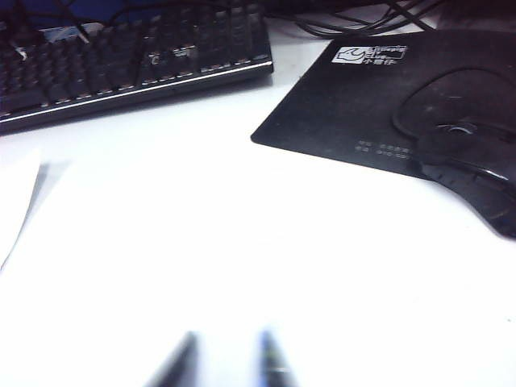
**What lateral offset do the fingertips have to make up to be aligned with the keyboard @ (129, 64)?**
145 mm left

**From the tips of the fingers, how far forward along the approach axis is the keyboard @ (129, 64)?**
approx. 354 mm

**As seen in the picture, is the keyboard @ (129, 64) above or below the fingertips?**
above

